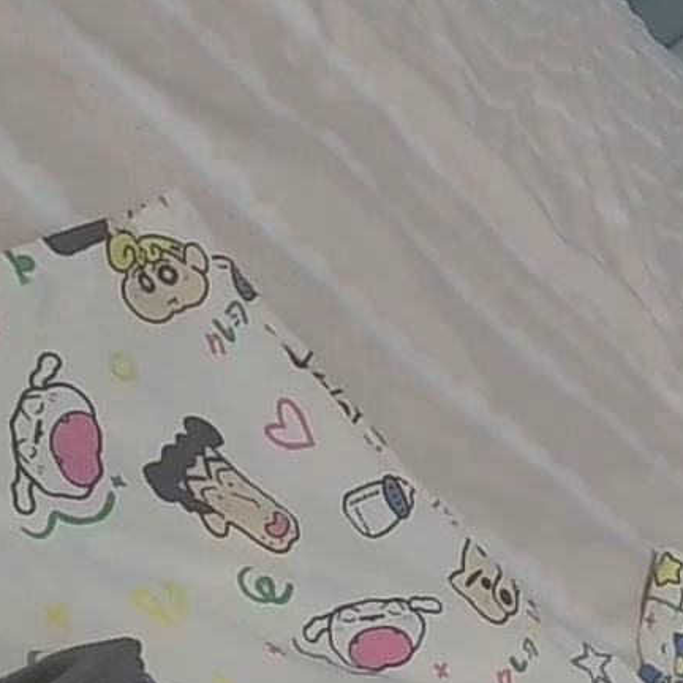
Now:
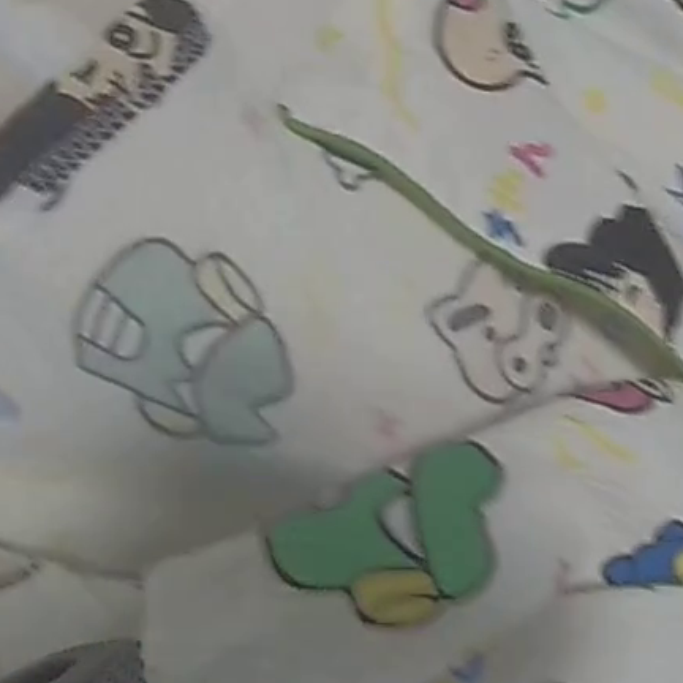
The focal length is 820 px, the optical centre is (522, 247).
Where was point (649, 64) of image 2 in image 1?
[137, 573]
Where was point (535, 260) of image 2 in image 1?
out of view
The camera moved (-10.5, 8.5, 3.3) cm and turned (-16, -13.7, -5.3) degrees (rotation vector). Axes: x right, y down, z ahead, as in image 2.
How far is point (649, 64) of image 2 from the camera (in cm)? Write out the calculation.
In image 1: (137, 573)
Lens distortion: too large to triangulate
Depth ~ 26.2 cm
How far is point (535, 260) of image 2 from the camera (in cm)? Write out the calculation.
In image 1: out of view, so can't triangulate
Depth ~ 21.0 cm
